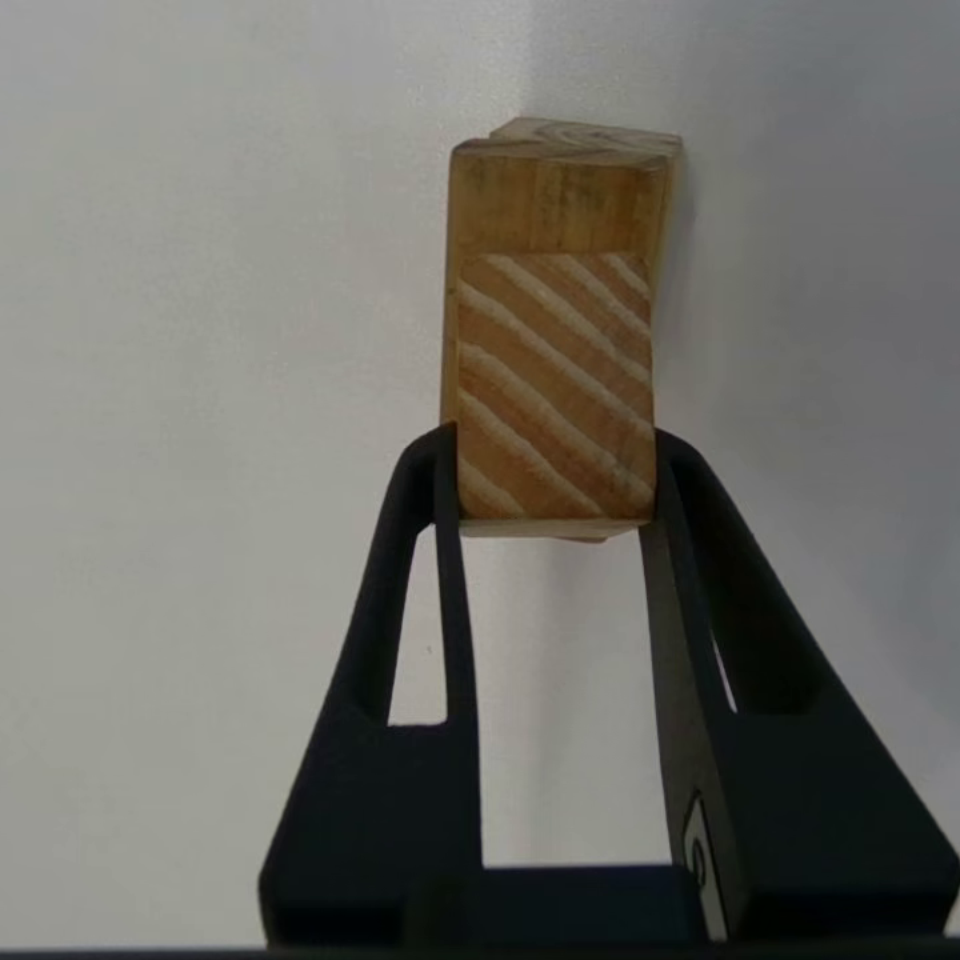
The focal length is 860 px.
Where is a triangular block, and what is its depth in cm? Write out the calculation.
Location: (554, 388)
Edges: (445, 322), (651, 337)
Size in pixels = sqrt((651 - 445)^2 + (337 - 322)^2) = 207 px
Real size ≈ 2.6 cm
Depth = focal length * real size / size in pixels = 860 * 2.6 / 207 = 10.8 cm
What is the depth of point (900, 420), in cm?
16.6
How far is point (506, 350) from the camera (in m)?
0.11
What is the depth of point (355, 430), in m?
0.19
